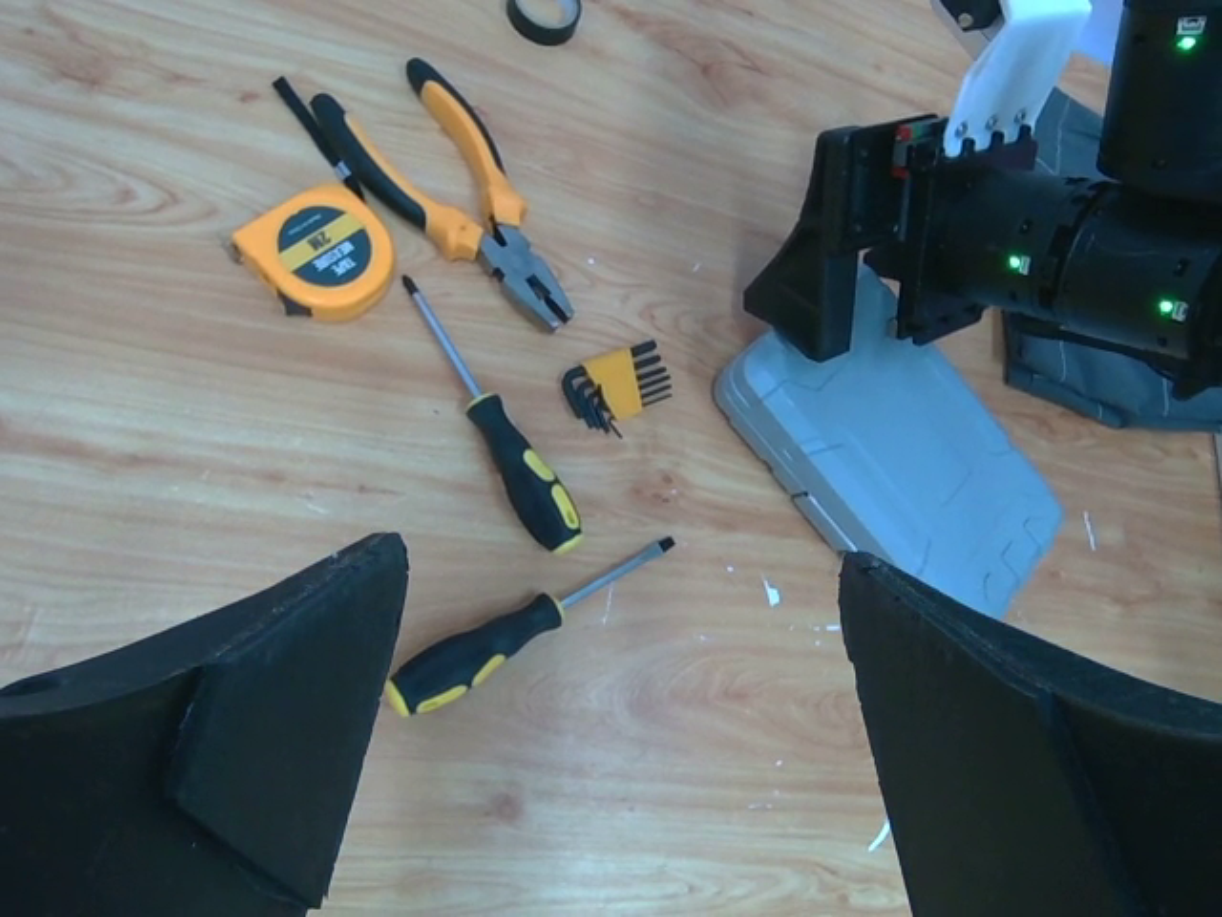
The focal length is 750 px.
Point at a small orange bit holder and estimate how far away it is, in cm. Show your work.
Position in the image: (615, 383)
Edge pixels: (602, 354), (633, 416)
Size in pixels = √((633 - 602)² + (416 - 354)²) = 69 px
Physical size ≈ 3.6 cm
Distance from the camera = focal length · physical size / size in pixels = 750 · 3.6 / 69 = 39.1 cm
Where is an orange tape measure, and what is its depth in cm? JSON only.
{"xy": [316, 249], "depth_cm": 34.0}
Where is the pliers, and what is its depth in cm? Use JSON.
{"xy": [503, 203], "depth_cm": 38.0}
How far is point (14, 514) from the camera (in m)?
0.296
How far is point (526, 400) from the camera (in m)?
0.381
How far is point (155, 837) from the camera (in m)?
0.072
